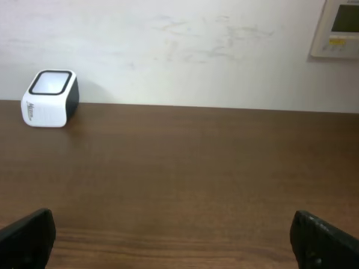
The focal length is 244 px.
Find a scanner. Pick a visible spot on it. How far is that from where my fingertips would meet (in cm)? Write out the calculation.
Where the fingertips would meet: pixel (170, 222), depth ~ 9.5 cm
Scanner: pixel (51, 97), depth ~ 48.8 cm
Ahead = object depth - fingertip depth = 48.8 - 9.5 = 39.3 cm
Right of the fingertips ~ -24.2 cm
Down from the fingertips ~ -10.8 cm
Straight-line distance = sqrt(ahead**2 + right**2 + down**2) = sqrt(39.3**2 + (-24.2)**2 + (-10.8)**2) = 47.4 cm
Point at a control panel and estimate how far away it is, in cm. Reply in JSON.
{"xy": [356, 27], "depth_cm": 54.4}
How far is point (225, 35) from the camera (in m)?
0.553
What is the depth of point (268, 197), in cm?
35.2
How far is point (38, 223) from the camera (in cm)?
8.4
